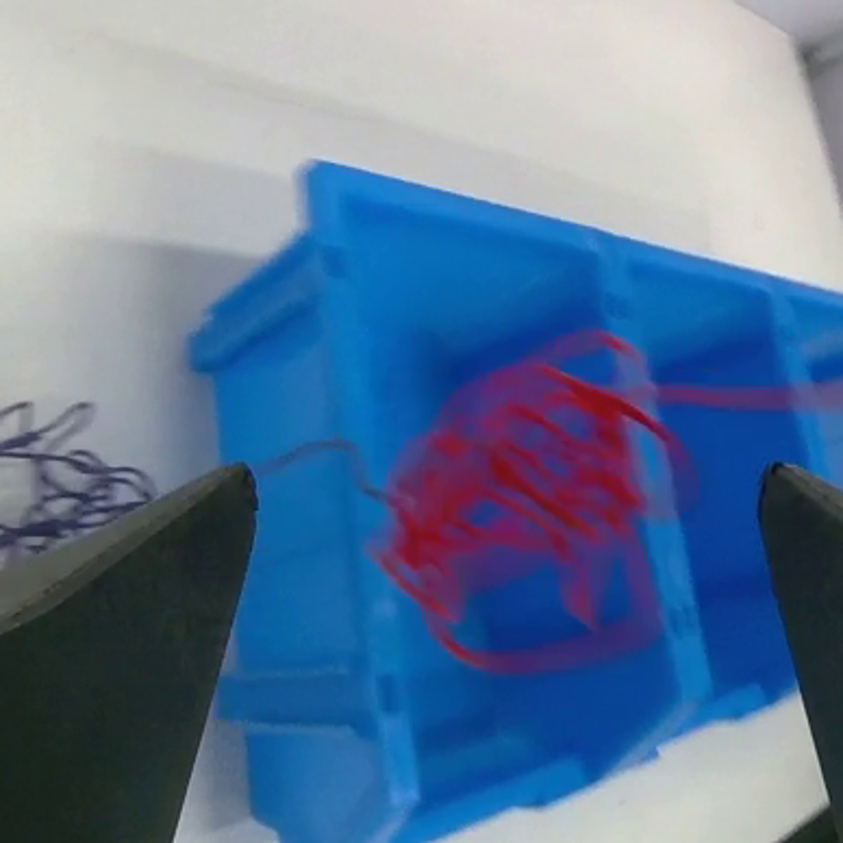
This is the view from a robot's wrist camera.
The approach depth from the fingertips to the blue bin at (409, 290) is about 0.188 m.
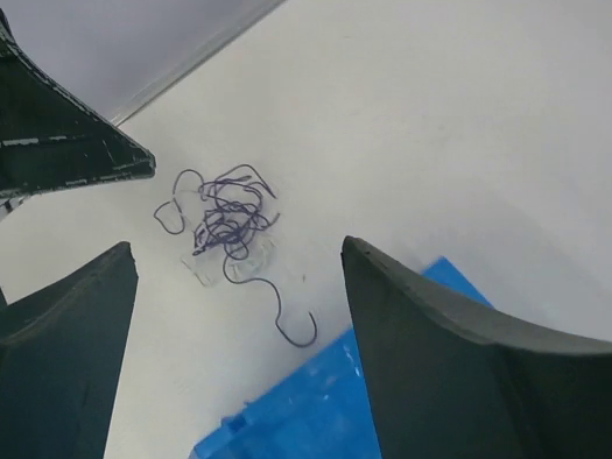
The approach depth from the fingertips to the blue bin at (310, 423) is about 0.010 m.
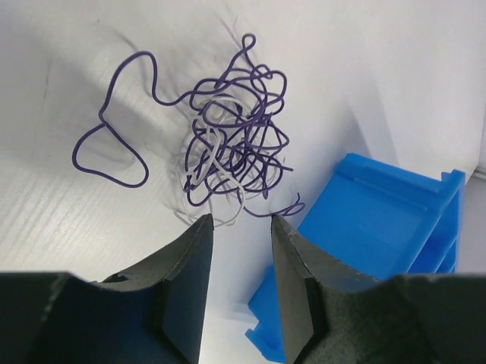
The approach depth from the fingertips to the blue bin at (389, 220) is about 0.068 m.
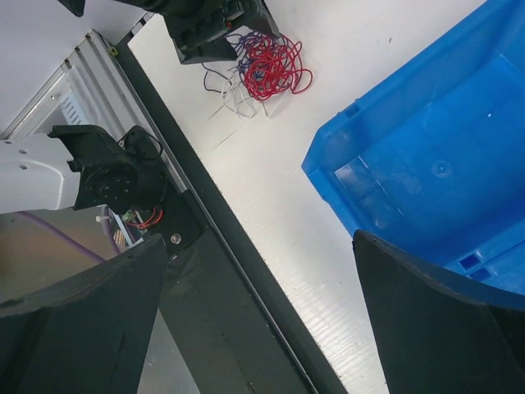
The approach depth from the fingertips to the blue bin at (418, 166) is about 0.160 m.
